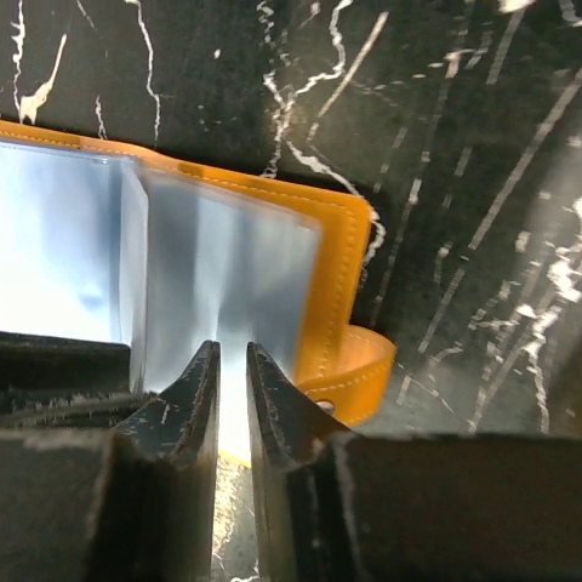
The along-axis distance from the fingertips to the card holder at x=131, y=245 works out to 0.03 m.
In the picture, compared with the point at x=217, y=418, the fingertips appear higher.
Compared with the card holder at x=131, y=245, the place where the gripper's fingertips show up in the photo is lower.
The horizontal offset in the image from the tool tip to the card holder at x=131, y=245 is 0.03 m to the left.
